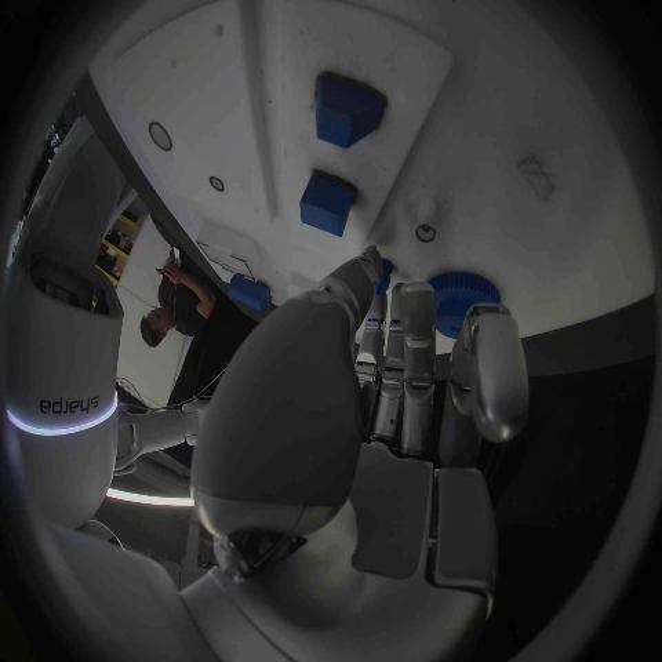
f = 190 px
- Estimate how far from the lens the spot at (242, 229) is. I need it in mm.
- 142 millimetres.
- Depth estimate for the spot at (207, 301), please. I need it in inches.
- 45.8 inches.
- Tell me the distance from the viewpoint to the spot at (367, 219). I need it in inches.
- 3.3 inches.
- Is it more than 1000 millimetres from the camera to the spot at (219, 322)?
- Yes.
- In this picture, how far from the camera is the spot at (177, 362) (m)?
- 1.415 metres.
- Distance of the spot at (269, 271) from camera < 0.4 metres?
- Yes.
